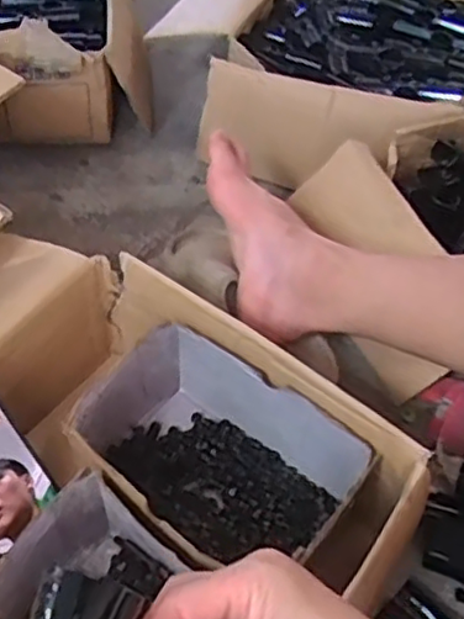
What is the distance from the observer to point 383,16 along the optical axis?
1036 mm

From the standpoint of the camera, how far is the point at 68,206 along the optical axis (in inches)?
35.24

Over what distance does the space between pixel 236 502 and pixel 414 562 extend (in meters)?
0.152

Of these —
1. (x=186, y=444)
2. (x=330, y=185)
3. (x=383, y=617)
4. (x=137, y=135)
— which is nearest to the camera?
(x=383, y=617)

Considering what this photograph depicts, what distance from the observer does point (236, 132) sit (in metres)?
0.906

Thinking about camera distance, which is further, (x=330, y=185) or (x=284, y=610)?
(x=330, y=185)

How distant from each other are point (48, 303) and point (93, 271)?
5.0cm

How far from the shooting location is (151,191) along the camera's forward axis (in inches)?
36.38

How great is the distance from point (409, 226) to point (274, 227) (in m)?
0.133

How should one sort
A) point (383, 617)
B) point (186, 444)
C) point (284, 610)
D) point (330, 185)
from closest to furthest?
point (284, 610), point (383, 617), point (186, 444), point (330, 185)

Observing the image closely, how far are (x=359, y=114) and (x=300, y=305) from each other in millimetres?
285

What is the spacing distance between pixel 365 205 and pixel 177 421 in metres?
0.285

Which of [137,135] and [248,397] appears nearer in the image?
[248,397]

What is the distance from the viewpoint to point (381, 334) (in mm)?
677

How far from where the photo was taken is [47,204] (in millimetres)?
896

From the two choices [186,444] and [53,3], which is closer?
[186,444]

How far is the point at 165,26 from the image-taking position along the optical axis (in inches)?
39.50

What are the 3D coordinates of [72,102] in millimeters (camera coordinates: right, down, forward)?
(-198, -257, 918)

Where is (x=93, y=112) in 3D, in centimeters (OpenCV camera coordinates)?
(-17.5, -24.8, 93.2)

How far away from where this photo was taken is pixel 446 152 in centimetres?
80.3

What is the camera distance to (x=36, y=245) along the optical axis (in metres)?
0.680

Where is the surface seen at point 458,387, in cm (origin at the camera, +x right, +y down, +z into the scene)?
(21.4, 7.4, 73.0)

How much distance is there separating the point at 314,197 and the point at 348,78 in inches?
8.54
